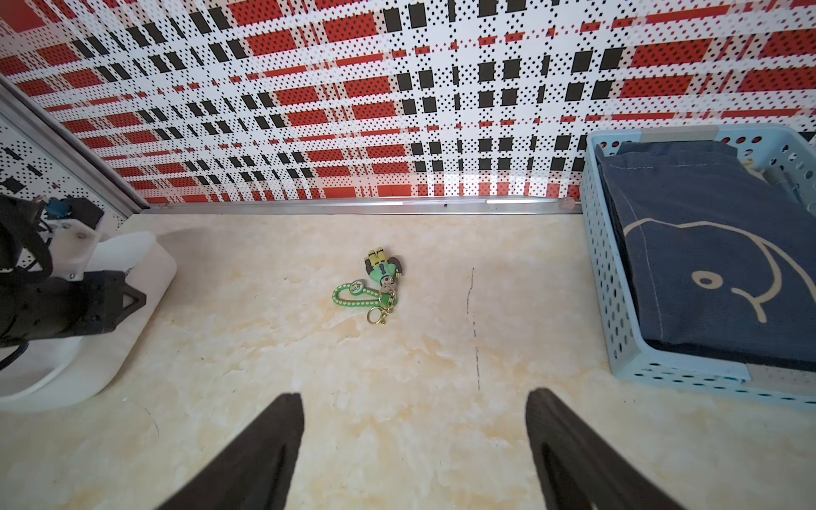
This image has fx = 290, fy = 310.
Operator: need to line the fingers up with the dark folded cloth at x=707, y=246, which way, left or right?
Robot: right
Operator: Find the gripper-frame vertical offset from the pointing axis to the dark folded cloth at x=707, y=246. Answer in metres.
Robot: down: 0.022
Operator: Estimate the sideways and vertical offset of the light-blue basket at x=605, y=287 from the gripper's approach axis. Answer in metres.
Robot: right: 0.210, down: 0.083
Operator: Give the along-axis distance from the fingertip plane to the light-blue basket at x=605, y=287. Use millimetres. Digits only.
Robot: 201
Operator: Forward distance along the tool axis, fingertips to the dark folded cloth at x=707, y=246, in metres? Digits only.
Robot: 0.169
